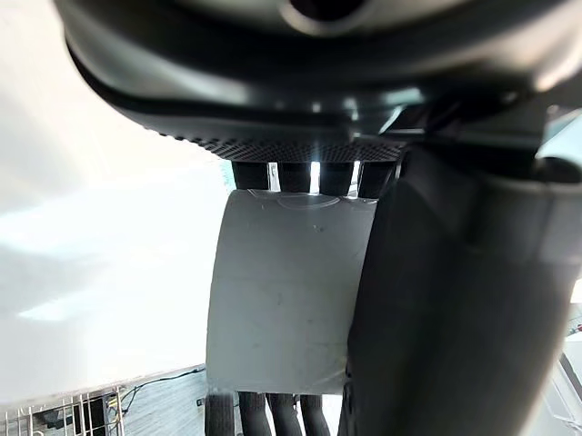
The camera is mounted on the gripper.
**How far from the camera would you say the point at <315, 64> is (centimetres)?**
4 cm

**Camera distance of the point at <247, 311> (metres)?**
0.08 m

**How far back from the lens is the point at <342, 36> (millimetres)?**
40 mm

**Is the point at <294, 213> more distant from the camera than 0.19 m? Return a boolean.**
false

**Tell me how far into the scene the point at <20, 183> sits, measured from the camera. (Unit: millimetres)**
145 mm

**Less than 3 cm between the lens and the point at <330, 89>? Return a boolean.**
false

